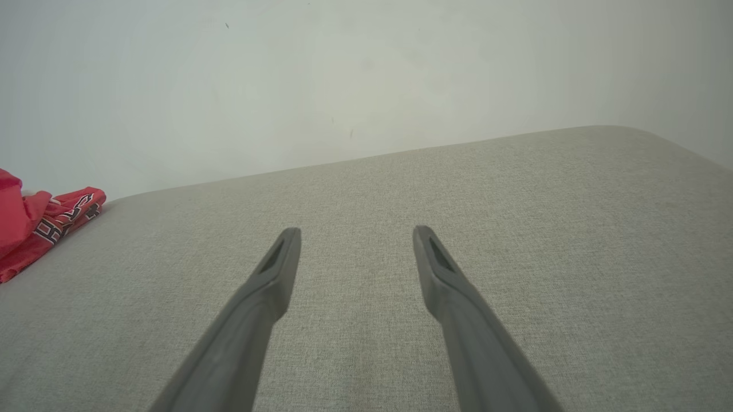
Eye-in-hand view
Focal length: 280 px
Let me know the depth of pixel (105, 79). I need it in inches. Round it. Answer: about 24 inches
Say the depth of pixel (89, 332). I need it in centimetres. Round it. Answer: about 26 centimetres
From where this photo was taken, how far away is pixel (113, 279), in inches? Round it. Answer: about 12 inches
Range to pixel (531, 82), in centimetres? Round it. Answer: about 54 centimetres
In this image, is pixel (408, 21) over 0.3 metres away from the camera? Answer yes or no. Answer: yes
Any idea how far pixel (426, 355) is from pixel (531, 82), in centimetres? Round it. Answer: about 58 centimetres
